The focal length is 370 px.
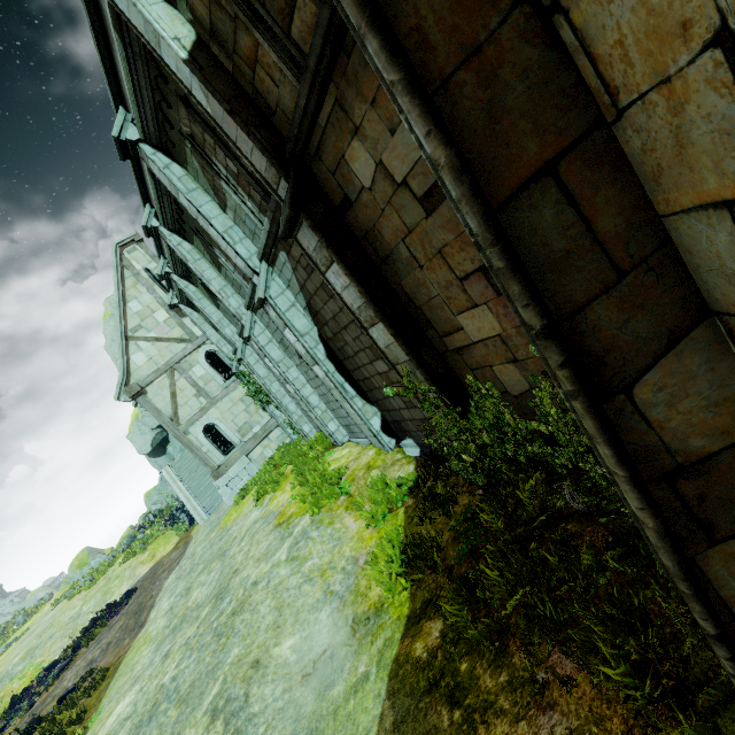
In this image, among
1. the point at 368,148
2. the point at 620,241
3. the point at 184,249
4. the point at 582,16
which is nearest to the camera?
the point at 582,16

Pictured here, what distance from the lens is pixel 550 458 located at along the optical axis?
15.8 feet

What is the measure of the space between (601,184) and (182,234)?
502 inches

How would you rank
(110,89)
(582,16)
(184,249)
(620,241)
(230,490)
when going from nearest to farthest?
(582,16), (620,241), (110,89), (184,249), (230,490)

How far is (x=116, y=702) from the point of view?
9234mm

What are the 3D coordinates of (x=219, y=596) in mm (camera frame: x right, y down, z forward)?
(-3580, 5557, 8914)

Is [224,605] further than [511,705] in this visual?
Yes

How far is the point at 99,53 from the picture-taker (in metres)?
7.00

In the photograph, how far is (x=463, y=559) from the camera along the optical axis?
447cm

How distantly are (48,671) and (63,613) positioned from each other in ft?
26.2

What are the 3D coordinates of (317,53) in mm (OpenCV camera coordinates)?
(-540, -3395, 3973)

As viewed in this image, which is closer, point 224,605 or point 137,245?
point 224,605

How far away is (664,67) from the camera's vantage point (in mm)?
1108

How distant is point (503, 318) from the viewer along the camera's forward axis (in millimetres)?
4535

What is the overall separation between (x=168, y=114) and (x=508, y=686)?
33.8ft

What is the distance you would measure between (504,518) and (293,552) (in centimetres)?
510

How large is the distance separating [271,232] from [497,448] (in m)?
5.90

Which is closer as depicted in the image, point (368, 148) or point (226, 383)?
point (368, 148)

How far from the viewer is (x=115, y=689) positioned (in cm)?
1001

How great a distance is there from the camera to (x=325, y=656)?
5.34 meters

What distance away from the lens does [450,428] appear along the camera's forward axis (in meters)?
5.69

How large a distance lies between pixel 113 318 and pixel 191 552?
26.5 m

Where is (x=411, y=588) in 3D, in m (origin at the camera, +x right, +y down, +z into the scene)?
(0.62, 3.12, 5.19)
